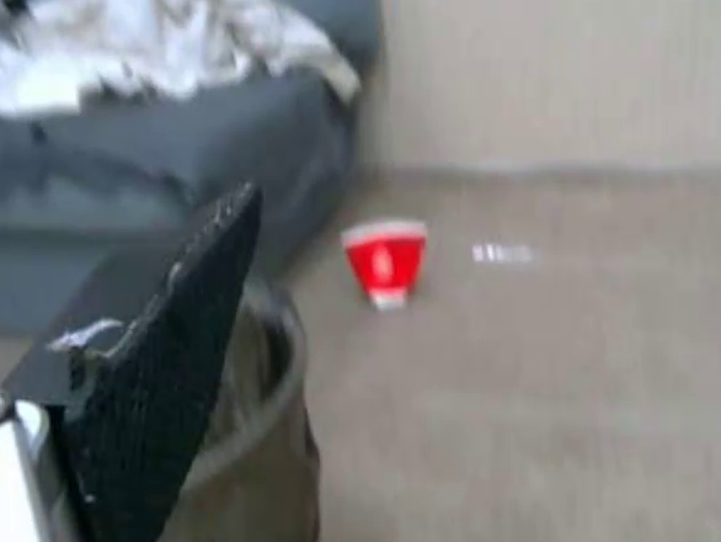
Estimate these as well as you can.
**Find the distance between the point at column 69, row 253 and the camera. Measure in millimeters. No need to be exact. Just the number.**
1076

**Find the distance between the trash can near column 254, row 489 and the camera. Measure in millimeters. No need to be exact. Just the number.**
475

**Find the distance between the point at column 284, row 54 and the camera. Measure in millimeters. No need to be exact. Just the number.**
1317

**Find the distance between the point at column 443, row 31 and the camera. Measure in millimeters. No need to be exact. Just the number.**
1509

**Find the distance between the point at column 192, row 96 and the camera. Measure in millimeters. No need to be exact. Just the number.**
1190

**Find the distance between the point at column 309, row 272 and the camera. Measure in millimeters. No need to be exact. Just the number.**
1256

